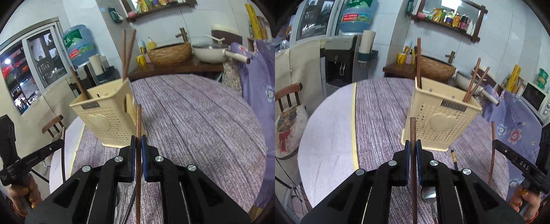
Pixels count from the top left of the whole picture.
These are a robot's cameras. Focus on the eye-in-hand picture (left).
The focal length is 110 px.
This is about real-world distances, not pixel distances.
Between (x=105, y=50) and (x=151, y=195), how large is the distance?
1047mm

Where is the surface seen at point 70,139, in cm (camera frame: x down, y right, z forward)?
(12.0, -28.5, 37.6)

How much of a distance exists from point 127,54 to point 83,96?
15.8 cm

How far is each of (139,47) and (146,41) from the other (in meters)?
0.104

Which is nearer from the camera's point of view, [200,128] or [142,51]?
[200,128]

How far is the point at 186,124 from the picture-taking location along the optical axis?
25.1 centimetres

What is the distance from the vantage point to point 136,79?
33.30 inches

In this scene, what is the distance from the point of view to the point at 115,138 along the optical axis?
0.810 ft

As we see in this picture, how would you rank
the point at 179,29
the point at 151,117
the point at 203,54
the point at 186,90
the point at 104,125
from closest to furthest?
the point at 104,125 < the point at 151,117 < the point at 186,90 < the point at 203,54 < the point at 179,29

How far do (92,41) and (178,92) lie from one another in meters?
0.931

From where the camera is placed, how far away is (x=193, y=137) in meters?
0.212

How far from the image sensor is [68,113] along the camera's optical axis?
0.900 metres

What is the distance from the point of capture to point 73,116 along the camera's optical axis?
0.950 meters

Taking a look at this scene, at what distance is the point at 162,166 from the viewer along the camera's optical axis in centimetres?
6.8

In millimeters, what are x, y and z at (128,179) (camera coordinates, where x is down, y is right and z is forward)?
(48, -7, 63)

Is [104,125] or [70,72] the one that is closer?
[104,125]

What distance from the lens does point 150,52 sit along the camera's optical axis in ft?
2.288

